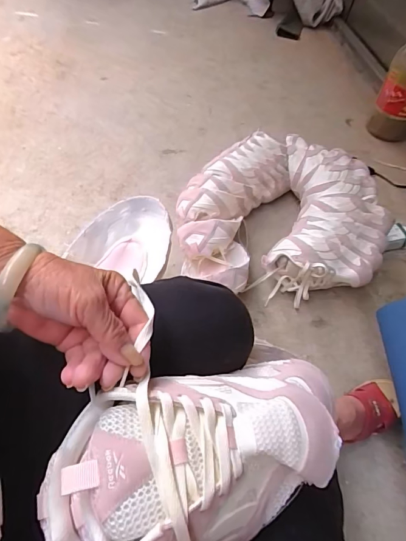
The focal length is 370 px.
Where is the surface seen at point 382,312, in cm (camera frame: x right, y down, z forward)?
(30.3, 7.0, 63.0)

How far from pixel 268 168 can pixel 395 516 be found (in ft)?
2.519

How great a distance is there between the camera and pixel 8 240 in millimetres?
259

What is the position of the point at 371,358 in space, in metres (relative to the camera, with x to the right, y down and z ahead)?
(0.355, 0.187, 0.789)

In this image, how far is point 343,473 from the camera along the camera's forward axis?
2.178 ft

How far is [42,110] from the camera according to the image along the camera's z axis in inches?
48.95

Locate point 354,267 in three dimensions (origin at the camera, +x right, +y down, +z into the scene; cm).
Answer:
(31.8, -0.6, 78.8)

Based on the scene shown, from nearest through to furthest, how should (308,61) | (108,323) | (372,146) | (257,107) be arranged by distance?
(108,323) → (372,146) → (257,107) → (308,61)

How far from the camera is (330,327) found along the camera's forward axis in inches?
32.37

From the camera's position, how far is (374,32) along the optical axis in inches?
58.99

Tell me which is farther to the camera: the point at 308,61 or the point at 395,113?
the point at 308,61

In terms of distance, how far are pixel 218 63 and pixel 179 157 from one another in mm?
563

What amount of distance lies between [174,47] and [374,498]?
1609 millimetres

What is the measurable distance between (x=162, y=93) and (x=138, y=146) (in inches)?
12.32

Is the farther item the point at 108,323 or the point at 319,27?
the point at 319,27

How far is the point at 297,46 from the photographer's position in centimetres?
157.8

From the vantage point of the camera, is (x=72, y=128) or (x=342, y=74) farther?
(x=342, y=74)

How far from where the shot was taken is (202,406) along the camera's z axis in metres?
0.273

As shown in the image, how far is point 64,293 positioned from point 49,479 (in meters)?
0.128

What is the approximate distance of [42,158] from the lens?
1.114 metres

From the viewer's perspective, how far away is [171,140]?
117.1 cm

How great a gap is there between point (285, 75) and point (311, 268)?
39.22 inches

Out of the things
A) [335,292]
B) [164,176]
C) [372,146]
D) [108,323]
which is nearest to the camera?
[108,323]
